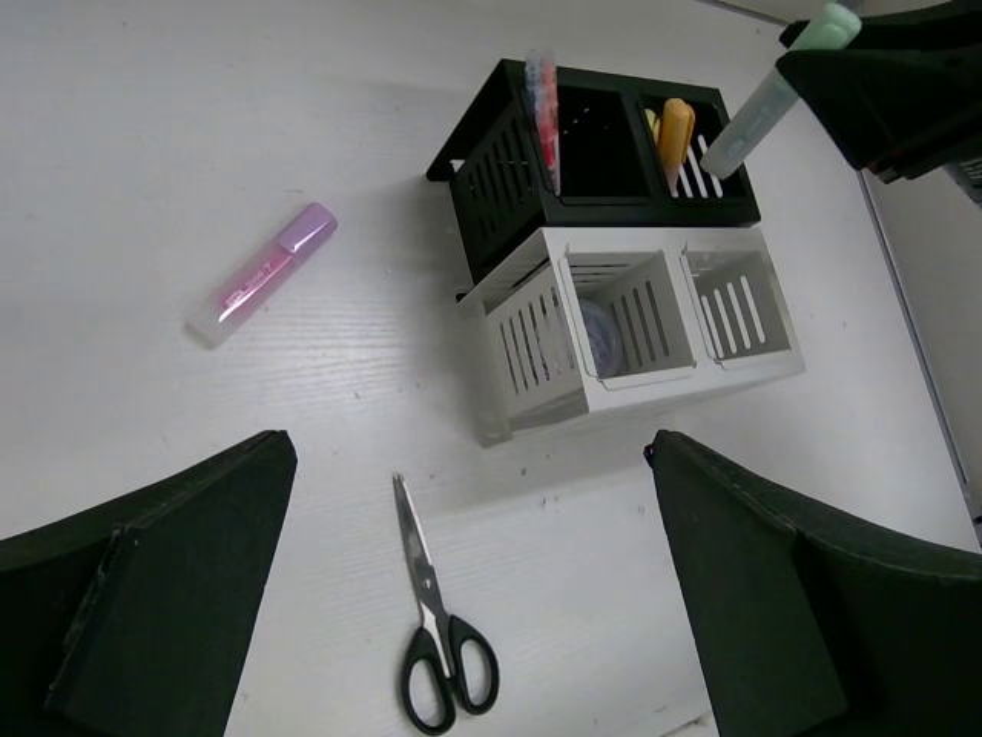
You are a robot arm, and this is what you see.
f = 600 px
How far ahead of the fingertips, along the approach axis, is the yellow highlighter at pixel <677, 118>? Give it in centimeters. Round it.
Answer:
About 30 cm.
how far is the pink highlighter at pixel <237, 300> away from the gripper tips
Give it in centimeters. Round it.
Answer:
I'd put it at 28 cm.
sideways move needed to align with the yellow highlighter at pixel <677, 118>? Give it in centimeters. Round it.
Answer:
Maybe 13 cm right.
